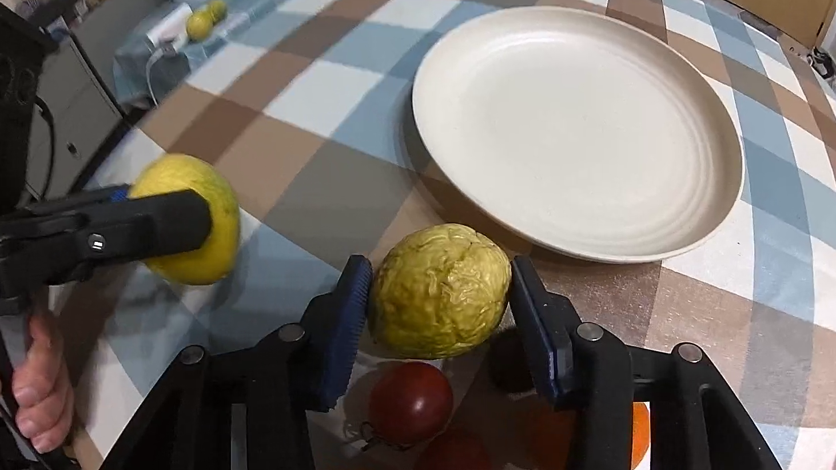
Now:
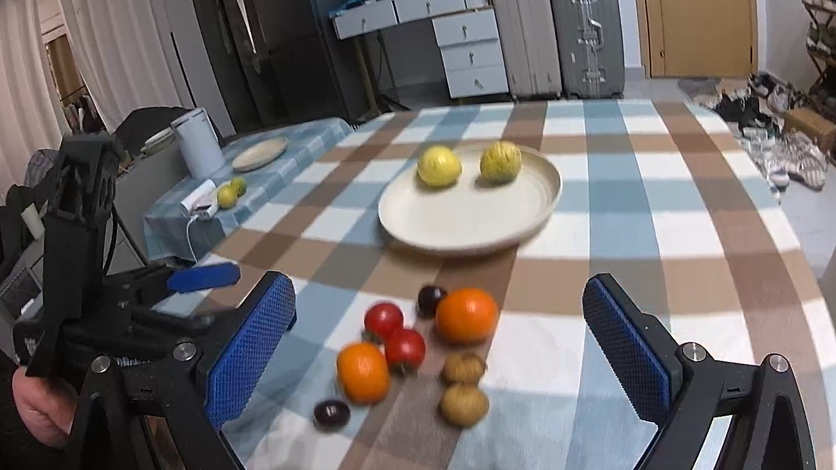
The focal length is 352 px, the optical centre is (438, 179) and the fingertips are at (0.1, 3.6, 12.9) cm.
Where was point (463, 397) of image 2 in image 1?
out of view
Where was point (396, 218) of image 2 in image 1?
[445, 118]
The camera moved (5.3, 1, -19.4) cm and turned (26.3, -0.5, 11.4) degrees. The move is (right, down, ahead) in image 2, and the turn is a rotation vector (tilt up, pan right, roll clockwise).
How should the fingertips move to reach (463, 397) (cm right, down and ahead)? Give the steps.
In image 1: out of view, so can't triangulate
Estimated depth: about 17.7 cm
Right of the camera: about 1.4 cm
Down from the camera: about 12.8 cm
Offset = (right, down, depth) - fingertips = (1.4, 12.8, 17.7) - (0.1, 3.6, 12.9) = (1.3, 9.2, 4.8) cm
Would the fingertips close on that exact spot? no
